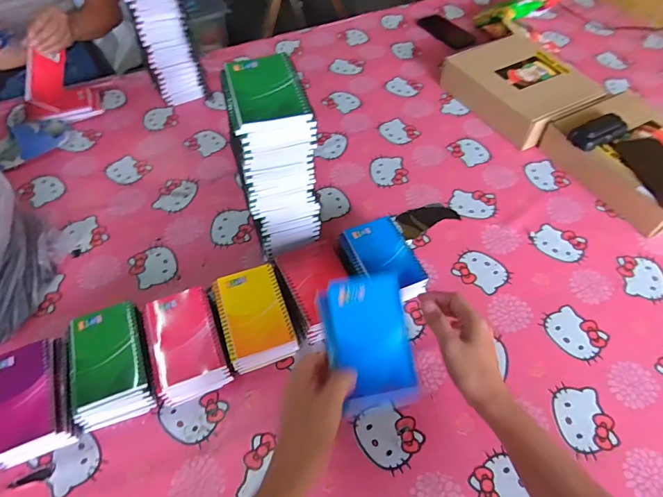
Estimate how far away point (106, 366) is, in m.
0.526
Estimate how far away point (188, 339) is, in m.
0.543
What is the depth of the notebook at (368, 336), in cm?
45.7
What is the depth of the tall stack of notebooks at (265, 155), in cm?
60.5
